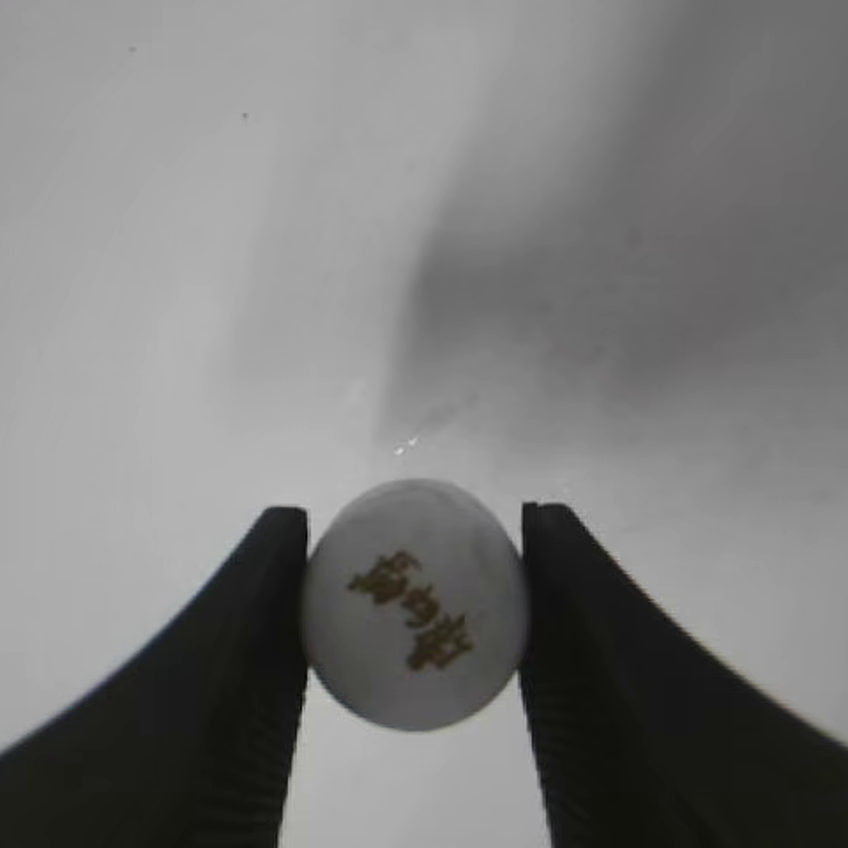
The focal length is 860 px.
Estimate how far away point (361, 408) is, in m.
0.149
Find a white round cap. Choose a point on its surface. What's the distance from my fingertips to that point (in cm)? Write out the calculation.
Where the fingertips would meet: at (417, 573), depth ≈ 12.1 cm
White round cap: at (412, 592), depth ≈ 9.8 cm
Ahead = object depth - fingertip depth = 9.8 - 12.1 = -2.3 cm
Right of the fingertips ≈ 0.0 cm
Down from the fingertips ≈ -0.3 cm
Distance = √(ahead² + right² + down²) = √((-2.3)² + 0.0² + (-0.3)²) = 2.3 cm
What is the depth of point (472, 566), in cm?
10.1
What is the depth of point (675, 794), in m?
0.060
